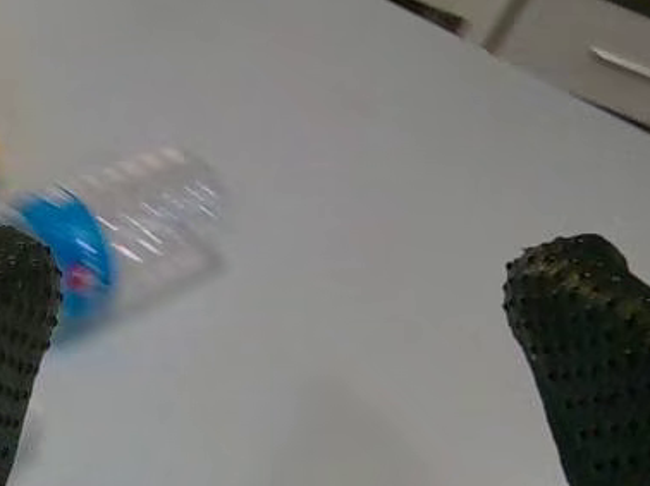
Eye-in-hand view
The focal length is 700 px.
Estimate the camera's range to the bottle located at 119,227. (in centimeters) 24.1 cm
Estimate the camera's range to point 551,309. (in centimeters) 9.4 cm
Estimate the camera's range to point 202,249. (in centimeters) 30.2 cm
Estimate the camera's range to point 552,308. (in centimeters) 9.4 cm
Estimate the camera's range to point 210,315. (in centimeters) 28.2 cm
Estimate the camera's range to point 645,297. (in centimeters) 8.5 cm
